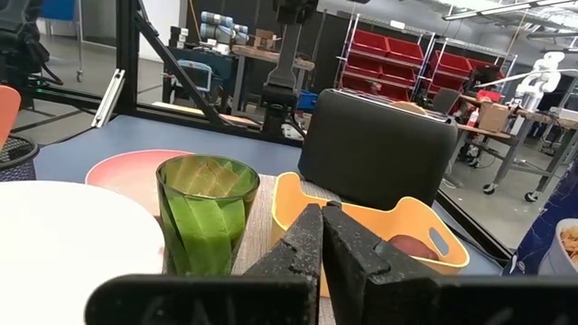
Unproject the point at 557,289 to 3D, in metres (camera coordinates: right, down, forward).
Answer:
(0.032, 0.015, 0.034)

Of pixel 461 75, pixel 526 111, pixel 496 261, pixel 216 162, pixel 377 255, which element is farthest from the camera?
pixel 461 75

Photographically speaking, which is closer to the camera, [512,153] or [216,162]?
[216,162]

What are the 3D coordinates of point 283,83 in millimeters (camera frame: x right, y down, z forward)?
(-17, -196, 715)

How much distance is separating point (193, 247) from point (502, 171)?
3694mm

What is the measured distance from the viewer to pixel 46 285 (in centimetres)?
18.6

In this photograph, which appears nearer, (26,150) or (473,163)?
(26,150)

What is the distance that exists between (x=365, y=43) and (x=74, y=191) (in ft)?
12.98

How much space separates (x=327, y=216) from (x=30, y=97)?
0.87 meters

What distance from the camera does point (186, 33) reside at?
104.74 inches

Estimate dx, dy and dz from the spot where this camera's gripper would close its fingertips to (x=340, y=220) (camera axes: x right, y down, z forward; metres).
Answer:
(0.004, -0.001, -0.022)

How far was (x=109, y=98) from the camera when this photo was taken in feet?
2.05

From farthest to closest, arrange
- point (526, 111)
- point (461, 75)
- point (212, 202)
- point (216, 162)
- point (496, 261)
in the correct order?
1. point (461, 75)
2. point (526, 111)
3. point (496, 261)
4. point (216, 162)
5. point (212, 202)

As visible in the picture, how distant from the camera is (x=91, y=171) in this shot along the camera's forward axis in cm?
36.7

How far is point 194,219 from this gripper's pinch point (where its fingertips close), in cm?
14.7

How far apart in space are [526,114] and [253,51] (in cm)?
257.3

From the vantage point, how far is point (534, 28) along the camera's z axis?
3.60 m

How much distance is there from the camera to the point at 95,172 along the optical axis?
1.222ft

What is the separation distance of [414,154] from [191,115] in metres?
0.53

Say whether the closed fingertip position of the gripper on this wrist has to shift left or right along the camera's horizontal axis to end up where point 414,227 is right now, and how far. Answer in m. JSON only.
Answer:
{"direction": "right", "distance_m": 0.148}

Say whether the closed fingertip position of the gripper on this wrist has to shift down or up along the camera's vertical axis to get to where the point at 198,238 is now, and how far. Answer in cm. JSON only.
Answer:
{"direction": "down", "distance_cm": 4.2}

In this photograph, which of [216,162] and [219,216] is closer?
[219,216]

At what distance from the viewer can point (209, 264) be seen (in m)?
0.25

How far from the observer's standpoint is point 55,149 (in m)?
0.47

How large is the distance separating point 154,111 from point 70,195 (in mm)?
518

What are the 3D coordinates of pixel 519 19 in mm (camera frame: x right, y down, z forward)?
(2887, -1816, 3638)

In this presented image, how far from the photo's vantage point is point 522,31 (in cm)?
363.3
